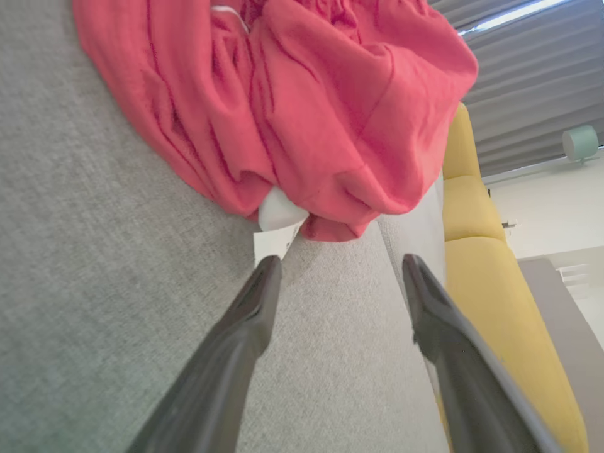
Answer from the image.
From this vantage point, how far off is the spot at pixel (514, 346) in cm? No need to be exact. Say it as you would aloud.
Eighty-six centimetres.
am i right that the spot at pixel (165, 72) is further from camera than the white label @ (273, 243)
No.
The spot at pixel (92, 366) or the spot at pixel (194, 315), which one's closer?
The spot at pixel (92, 366).
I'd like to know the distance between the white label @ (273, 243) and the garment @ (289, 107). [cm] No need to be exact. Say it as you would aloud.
Six centimetres.
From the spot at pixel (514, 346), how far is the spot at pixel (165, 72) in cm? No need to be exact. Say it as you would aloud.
One hundred eleven centimetres.
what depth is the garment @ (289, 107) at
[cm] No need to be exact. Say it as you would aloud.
Twelve centimetres.
